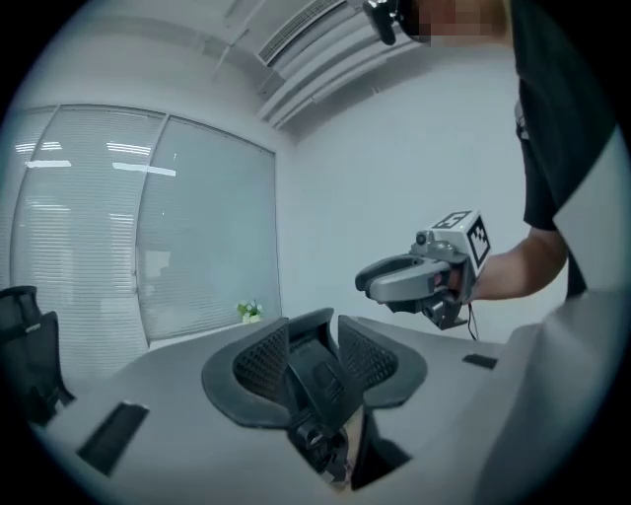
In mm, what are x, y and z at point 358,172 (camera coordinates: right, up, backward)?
(345, 632, -1090)

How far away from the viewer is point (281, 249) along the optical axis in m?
1.439

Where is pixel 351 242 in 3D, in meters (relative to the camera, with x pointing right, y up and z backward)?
(0.282, 0.066, -1.141)

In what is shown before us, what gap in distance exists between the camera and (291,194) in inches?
61.87

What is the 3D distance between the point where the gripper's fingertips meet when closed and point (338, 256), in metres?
1.120

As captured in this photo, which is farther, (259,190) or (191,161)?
(259,190)

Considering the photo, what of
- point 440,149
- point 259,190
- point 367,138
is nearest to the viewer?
point 440,149

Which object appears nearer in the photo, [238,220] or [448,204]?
[448,204]

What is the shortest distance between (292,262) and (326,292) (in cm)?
48.3

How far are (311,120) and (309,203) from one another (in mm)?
1062

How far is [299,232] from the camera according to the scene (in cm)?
151.1

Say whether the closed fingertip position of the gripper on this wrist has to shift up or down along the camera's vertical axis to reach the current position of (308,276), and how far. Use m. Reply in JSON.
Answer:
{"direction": "down", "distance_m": 0.201}

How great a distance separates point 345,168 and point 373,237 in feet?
2.107

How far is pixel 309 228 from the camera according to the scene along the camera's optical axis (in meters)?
1.429

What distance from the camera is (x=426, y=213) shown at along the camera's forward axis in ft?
2.612

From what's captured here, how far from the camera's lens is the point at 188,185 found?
838 millimetres

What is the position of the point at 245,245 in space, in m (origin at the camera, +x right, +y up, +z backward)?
(-0.586, 0.046, -1.188)

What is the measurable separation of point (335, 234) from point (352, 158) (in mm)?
668

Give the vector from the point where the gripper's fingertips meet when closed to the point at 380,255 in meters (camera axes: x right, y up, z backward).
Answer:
(0.448, 0.015, -0.889)

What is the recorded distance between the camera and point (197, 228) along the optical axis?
0.898 metres

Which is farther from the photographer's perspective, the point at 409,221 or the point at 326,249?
the point at 326,249

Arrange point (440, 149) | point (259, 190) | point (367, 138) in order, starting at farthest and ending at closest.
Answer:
point (259, 190)
point (367, 138)
point (440, 149)

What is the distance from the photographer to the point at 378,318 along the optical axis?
0.992 meters

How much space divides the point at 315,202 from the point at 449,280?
134.6cm

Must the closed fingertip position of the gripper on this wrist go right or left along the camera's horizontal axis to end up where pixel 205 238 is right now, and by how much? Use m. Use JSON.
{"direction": "left", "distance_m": 0.809}

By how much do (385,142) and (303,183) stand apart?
2.887 feet

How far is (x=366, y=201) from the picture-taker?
1058 mm
